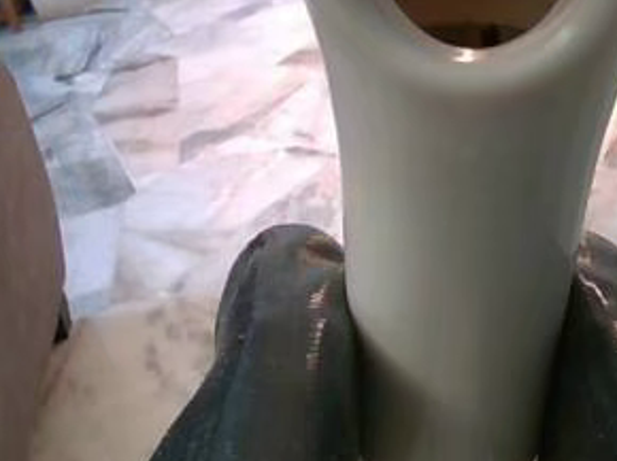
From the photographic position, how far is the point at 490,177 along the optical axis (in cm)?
6.4

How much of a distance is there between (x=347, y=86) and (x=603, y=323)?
3.0cm

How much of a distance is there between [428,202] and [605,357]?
0.02 meters

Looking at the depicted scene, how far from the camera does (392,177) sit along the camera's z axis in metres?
0.07

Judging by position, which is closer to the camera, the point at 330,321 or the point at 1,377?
the point at 330,321

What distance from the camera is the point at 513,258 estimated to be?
70 mm

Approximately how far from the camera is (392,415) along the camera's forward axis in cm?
8.3

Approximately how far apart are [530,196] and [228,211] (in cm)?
153.3

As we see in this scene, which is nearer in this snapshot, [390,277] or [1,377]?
[390,277]

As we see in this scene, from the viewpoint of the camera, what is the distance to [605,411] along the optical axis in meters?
0.06

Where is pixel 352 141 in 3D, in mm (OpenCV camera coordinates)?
(4, -7, 70)

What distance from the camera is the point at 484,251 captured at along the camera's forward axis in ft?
0.23

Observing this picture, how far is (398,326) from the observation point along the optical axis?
2.96 inches

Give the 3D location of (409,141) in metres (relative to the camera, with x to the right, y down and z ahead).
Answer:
(0.007, -0.007, 0.064)

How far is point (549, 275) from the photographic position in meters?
0.07

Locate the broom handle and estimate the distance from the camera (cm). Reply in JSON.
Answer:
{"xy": [464, 149], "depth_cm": 6.3}

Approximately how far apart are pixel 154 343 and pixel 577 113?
1298mm
